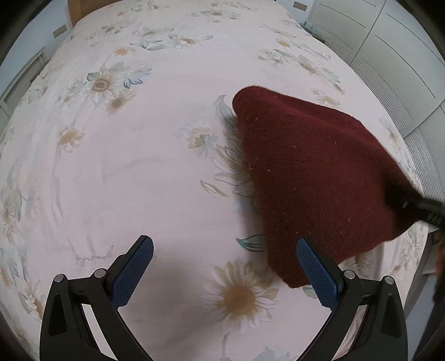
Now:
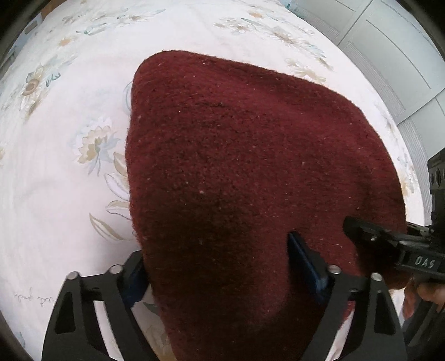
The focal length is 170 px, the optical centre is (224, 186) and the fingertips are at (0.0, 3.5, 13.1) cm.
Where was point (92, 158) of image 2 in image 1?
[200, 146]
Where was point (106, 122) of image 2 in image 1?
[205, 125]
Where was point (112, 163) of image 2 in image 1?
[215, 150]
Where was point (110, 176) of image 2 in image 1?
[215, 158]
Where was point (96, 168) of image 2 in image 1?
[204, 152]
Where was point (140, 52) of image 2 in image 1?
[213, 75]
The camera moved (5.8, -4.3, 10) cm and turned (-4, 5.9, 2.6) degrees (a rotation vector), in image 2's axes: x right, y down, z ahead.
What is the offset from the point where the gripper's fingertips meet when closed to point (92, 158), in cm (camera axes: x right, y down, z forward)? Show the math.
Same point in image 1: (200, 146)
Lens distortion: too large to triangulate
Depth: about 11.6 cm
Right of the camera: about -11.6 cm
Down from the camera: about -2.5 cm
Offset = (right, down, depth) - fingertips = (-11.6, -2.5, 11.6) - (0.0, 3.5, 13.1) = (-11.6, -6.0, -1.5) cm
Would closing now pinch that exact spot? no
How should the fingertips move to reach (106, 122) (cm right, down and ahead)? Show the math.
Same point in image 1: (205, 125)
Lens distortion: too large to triangulate
Depth: about 12.6 cm
Right of the camera: about -11.3 cm
Down from the camera: about -6.2 cm
Offset = (right, down, depth) - fingertips = (-11.3, -6.2, 12.6) - (0.0, 3.5, 13.1) = (-11.3, -9.7, -0.5) cm
Would closing now pinch that exact spot? no
